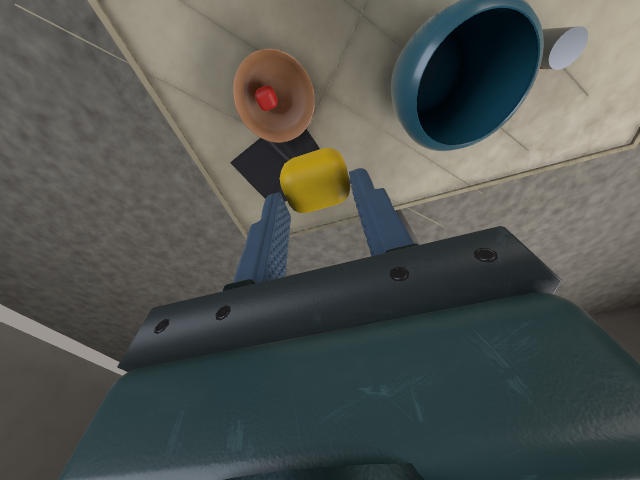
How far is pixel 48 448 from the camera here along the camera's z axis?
2260 millimetres

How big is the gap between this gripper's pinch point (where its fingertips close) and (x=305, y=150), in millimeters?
465

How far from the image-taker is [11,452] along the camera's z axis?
80.49 inches

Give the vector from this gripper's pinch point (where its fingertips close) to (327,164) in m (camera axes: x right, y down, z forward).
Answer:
(0.006, -0.015, -0.014)

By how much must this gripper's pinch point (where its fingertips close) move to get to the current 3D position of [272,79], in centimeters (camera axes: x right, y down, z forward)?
(-9.6, -29.9, 32.3)

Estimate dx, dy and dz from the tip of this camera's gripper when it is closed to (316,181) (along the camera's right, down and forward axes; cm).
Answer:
(-0.1, -0.6, -1.1)

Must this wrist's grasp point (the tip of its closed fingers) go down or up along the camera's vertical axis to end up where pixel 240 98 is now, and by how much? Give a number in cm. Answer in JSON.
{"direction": "up", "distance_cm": 25.8}

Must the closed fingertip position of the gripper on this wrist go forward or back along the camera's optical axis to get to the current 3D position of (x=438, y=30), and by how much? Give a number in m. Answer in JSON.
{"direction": "forward", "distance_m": 0.165}

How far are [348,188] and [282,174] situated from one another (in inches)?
1.67

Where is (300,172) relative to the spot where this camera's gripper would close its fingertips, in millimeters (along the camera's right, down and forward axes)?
(-10, -11, -11)

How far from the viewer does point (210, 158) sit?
577 millimetres

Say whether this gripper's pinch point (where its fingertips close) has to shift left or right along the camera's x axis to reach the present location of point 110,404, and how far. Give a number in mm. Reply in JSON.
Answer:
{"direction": "left", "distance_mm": 48}

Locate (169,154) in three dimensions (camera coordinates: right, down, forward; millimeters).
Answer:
(-821, -467, 1264)

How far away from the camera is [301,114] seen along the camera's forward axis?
507mm

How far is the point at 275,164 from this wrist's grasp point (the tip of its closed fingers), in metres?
0.485

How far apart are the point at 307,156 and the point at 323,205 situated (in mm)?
32

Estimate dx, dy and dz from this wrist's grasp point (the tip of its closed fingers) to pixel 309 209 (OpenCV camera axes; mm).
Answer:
(-6, 9, 3)

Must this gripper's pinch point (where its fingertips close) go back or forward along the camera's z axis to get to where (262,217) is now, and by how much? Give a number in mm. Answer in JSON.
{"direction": "back", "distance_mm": 21}

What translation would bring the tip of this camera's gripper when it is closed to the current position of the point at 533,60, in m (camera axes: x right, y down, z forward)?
(0.329, -0.246, 0.205)

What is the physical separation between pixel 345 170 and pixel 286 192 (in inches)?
1.53
